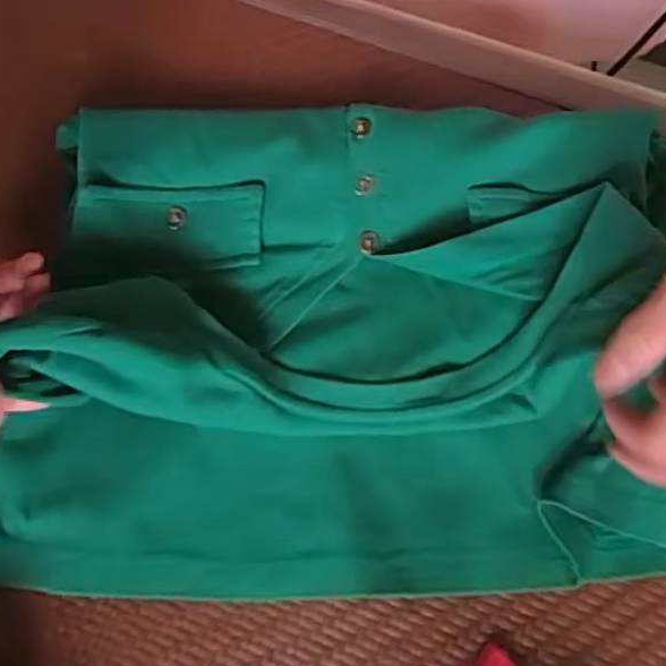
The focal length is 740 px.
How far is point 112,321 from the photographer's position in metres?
0.347

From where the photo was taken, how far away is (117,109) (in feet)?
1.363

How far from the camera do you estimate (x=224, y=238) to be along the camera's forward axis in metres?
0.396

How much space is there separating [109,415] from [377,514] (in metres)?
0.138

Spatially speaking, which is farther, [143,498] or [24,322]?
[143,498]

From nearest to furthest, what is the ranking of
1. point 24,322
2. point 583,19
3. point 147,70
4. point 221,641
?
point 24,322
point 221,641
point 147,70
point 583,19

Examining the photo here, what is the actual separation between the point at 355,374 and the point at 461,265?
80mm

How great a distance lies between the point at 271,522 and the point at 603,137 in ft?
0.884

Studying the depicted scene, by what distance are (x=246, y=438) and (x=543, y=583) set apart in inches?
6.08

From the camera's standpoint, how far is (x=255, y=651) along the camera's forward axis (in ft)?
1.191

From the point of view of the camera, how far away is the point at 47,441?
37.8 centimetres

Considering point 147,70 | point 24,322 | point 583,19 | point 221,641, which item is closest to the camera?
point 24,322

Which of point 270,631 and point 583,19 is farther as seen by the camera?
point 583,19

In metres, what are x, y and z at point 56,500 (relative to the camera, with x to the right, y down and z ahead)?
(-0.127, 0.075, 0.370)

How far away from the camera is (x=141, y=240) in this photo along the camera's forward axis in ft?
1.288

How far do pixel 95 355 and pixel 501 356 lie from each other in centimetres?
19.1

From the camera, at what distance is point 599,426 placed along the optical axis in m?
0.369

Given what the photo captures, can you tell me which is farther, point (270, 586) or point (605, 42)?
point (605, 42)

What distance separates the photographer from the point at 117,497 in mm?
368

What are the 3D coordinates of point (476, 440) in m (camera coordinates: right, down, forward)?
(0.073, 0.052, 0.374)

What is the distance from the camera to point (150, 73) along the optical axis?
44.4 cm

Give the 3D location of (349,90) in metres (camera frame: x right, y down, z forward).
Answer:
(0.011, -0.155, 0.451)

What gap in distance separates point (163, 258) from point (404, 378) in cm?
14.1
